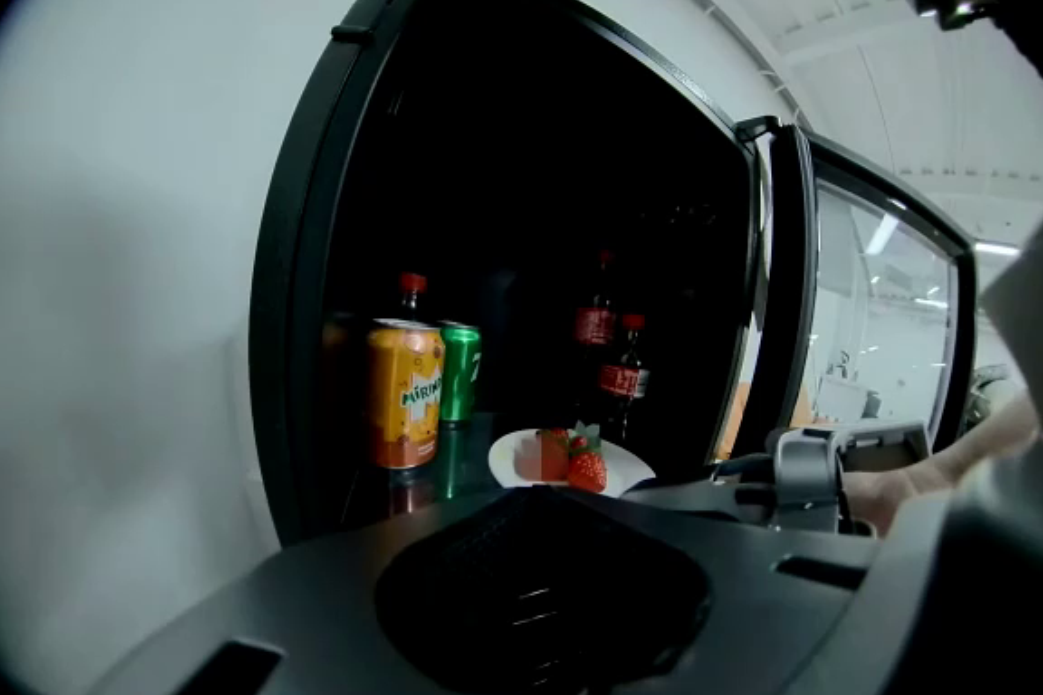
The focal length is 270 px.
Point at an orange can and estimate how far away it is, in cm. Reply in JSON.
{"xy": [408, 395], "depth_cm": 18.5}
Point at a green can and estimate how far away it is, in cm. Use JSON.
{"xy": [460, 373], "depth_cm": 29.6}
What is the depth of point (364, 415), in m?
0.181
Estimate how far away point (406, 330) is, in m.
0.186
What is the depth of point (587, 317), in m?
0.332
